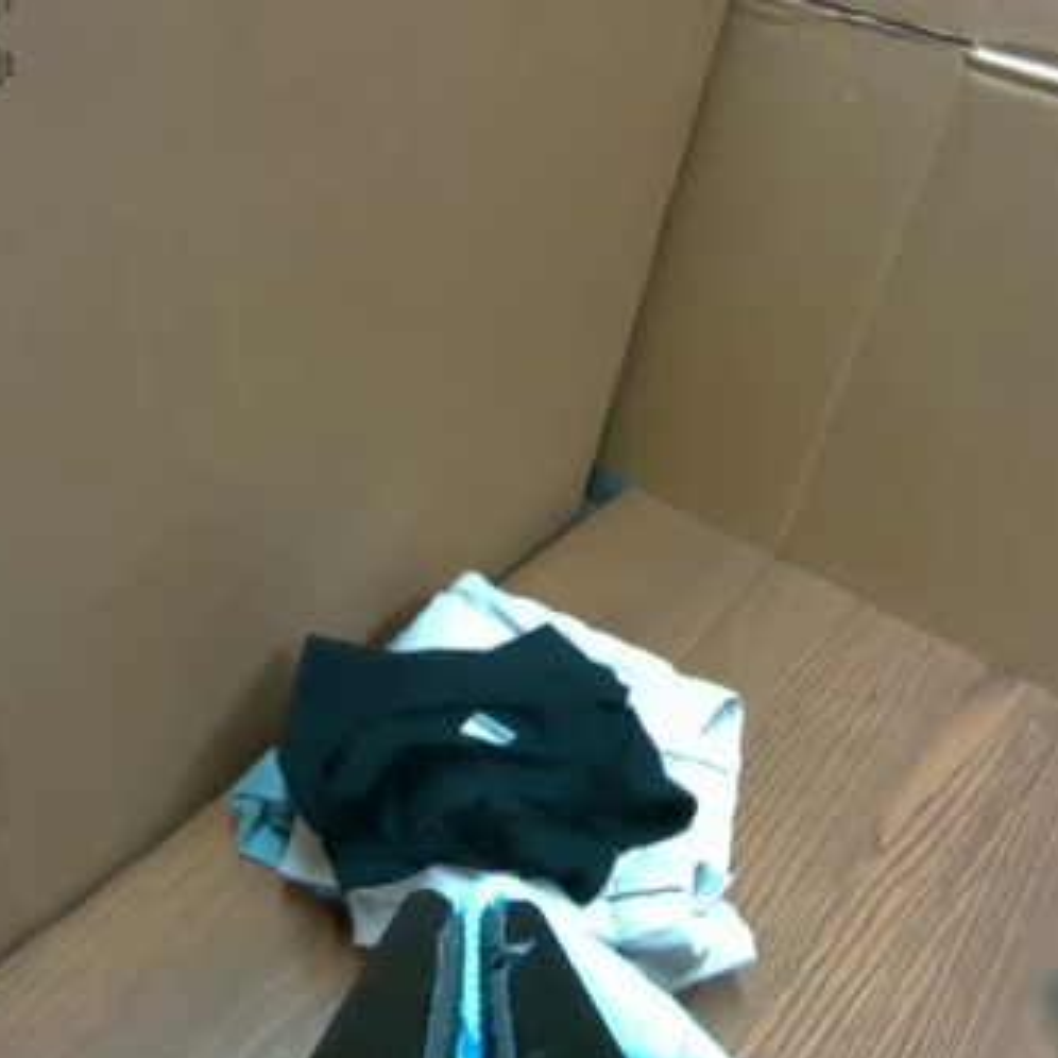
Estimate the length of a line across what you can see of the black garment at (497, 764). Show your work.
Actual span ≈ 22.4 cm
Opposite edges: (282, 764), (661, 764)
Apparent span = 661 − 282 = 379 px
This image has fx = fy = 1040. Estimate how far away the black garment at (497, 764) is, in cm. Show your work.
Distance = focal length × actual span / apparent span = 1040 × 22.4 / 379 = 61.5 cm
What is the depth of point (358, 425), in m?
0.64
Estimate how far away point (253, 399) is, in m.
0.54
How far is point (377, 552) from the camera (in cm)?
74.8
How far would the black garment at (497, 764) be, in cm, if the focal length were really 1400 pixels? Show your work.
Distance = focal length × actual span / apparent span = 1400 × 22.4 / 379 = 82.7 cm
